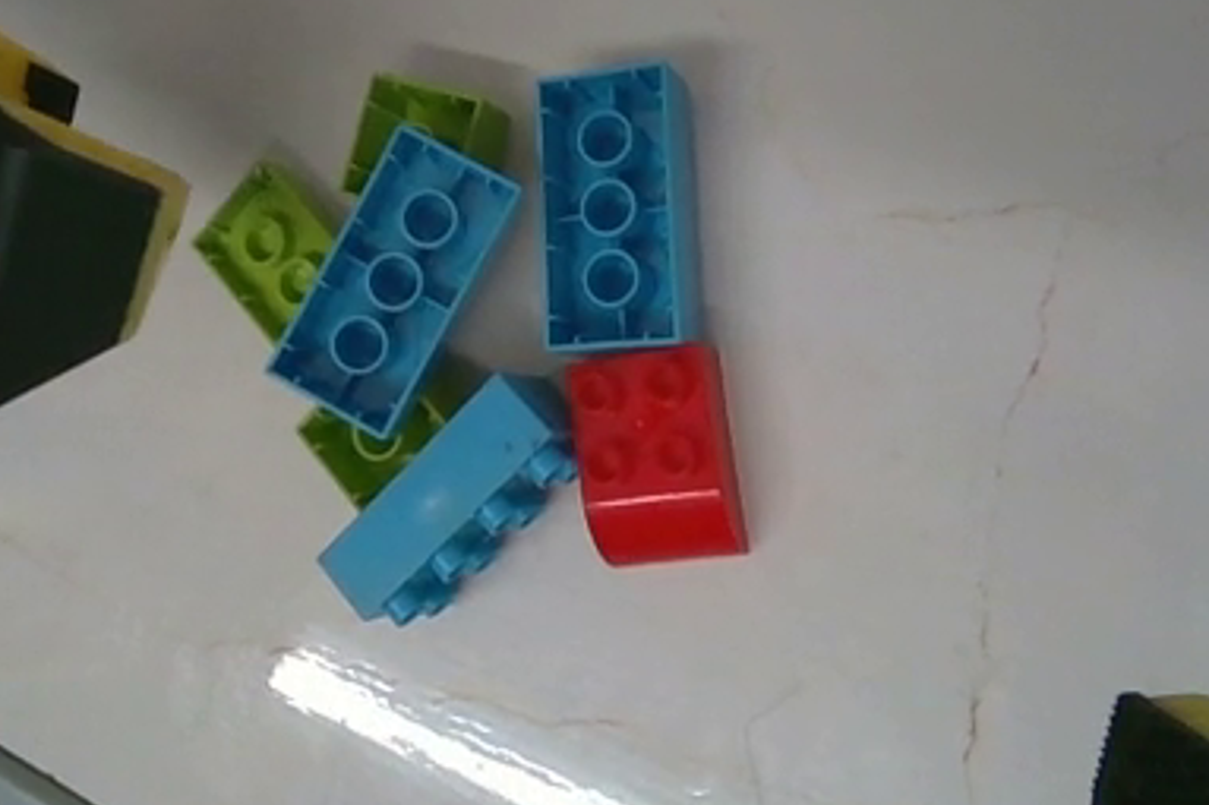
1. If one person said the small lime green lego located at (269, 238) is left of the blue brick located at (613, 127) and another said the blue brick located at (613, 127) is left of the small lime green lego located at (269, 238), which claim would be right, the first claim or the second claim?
The first claim.
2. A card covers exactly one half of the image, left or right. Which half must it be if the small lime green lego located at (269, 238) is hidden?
Left.
